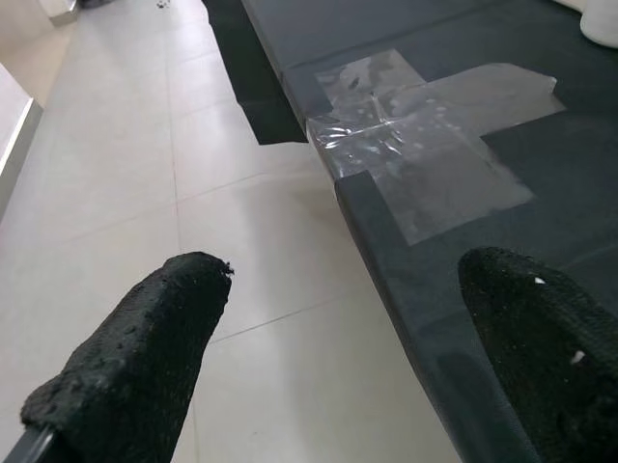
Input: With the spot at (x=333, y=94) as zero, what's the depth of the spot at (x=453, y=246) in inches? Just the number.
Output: -5.3
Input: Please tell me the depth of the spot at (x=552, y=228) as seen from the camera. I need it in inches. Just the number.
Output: 8.5
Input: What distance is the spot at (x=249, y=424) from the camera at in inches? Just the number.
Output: 32.3
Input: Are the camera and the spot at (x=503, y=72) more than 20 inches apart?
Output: no
